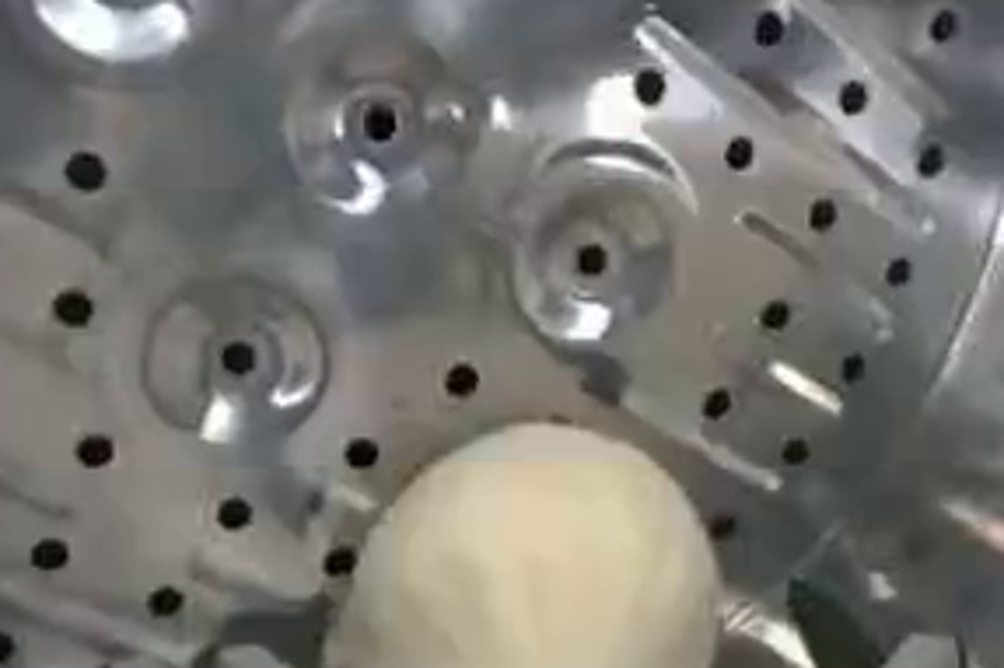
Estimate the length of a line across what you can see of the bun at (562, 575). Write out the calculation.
Real size ≈ 7.0 cm
Edges: (358, 575), (718, 575)
Apparent size = 718 - 358 = 360 px
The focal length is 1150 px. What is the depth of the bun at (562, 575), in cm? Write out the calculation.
Distance = focal length · real size / apparent size = 1150 · 7.0 / 360 = 22.4 cm
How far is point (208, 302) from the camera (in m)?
0.212
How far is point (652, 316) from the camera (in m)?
0.236
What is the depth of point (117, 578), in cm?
22.3
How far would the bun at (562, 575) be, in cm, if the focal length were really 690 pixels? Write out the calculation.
Distance = focal length · real size / apparent size = 690 · 7.0 / 360 = 13.4 cm
